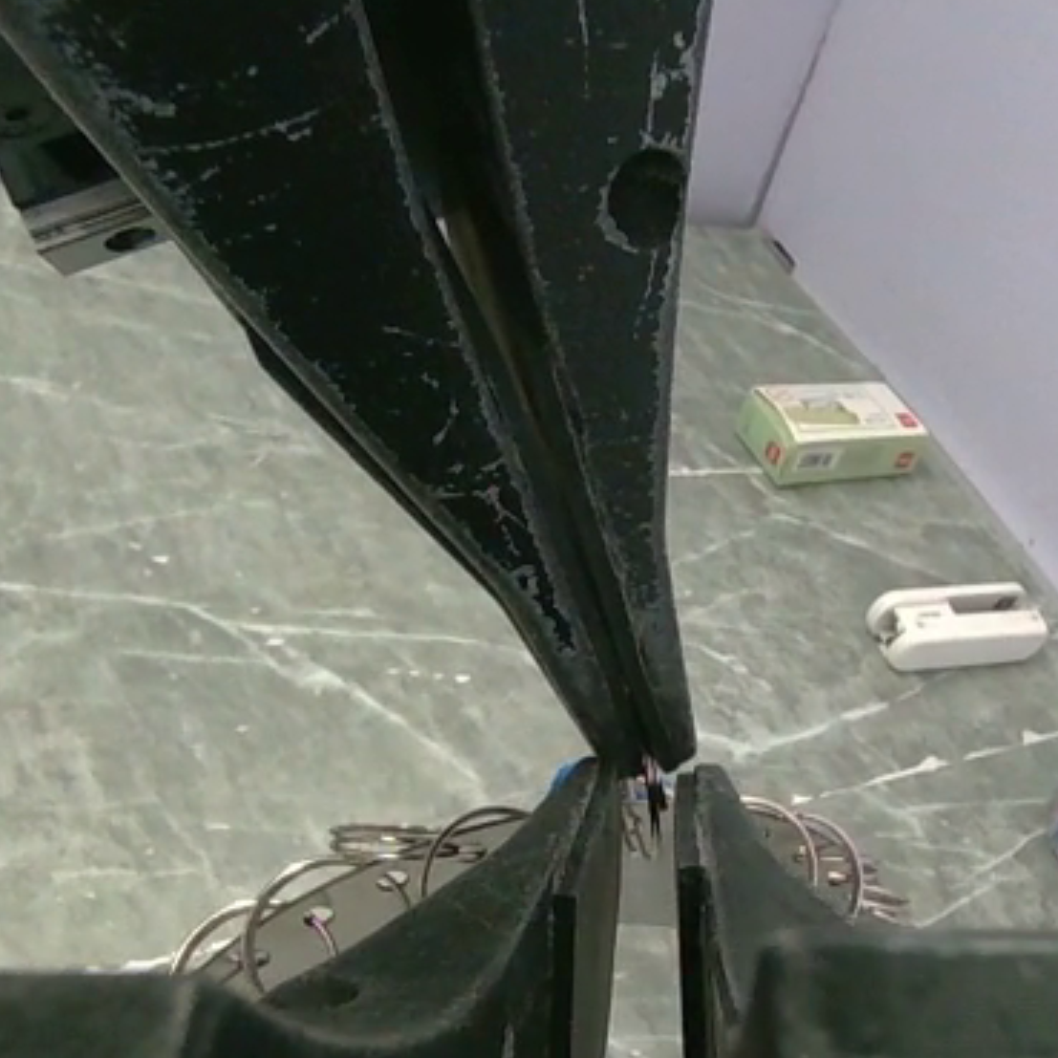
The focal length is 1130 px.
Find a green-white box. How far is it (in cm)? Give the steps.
Location: (847, 431)
Endpoints: (744, 438), (918, 422)
Size in the image = √((918 − 744)² + (438 − 422)²) = 175 px
Physical size ≈ 11.5 cm
Depth = focal length × physical size / size in the image = 1130 × 11.5 / 175 = 74.3 cm
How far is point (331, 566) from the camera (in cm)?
53.3
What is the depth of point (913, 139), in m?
0.782
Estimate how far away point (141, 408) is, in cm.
56.2
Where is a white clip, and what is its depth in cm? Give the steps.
Location: (930, 626)
Endpoints: (954, 585), (960, 665)
Size in the image = √((960 − 954)² + (665 − 585)²) = 80 px
Physical size ≈ 4.5 cm
Depth = focal length × physical size / size in the image = 1130 × 4.5 / 80 = 63.6 cm
